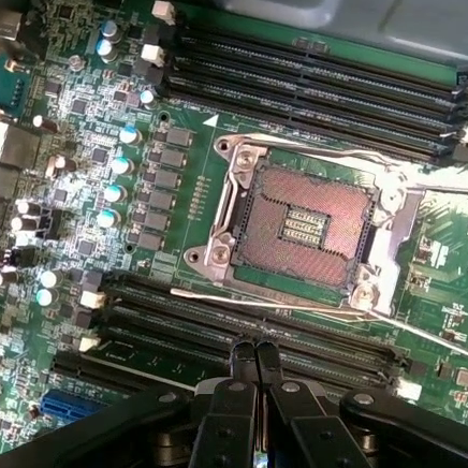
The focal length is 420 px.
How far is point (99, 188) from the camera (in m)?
0.21
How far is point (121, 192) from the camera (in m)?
0.20
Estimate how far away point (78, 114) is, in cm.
21.0
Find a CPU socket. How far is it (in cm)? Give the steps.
Location: (306, 229)
Edge pixels: (244, 211), (362, 245)
Size in pixels = √((362 - 244)² + (245 - 211)²) = 123 px
True size ≈ 5.8 cm
Depth = focal length × true size / size in pixels = 420 × 5.8 / 123 = 19.8 cm
